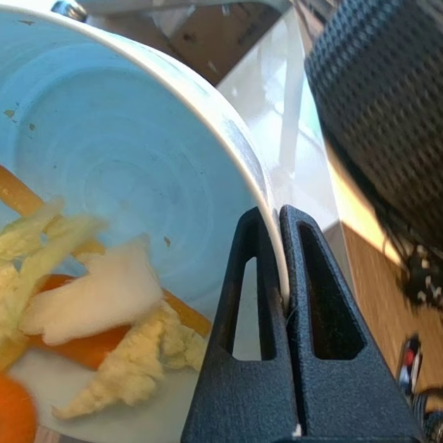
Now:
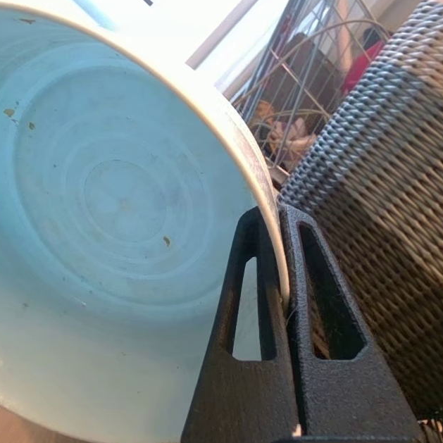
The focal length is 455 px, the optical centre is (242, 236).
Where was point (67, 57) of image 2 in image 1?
moved
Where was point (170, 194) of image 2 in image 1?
moved
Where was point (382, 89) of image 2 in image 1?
out of view
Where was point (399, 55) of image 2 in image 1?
out of view
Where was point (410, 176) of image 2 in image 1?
out of view
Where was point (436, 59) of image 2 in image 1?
out of view
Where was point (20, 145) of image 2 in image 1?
moved
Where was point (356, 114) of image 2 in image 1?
out of view
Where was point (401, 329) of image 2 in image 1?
out of view
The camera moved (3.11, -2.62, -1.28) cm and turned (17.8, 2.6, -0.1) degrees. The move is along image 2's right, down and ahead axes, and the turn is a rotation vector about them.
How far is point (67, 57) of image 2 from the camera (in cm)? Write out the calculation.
Match in image 1: it moved, so can't triangulate
Depth ≈ 12.9 cm
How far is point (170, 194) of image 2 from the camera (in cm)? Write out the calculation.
Match in image 1: it moved, so can't triangulate
Depth ≈ 15.5 cm
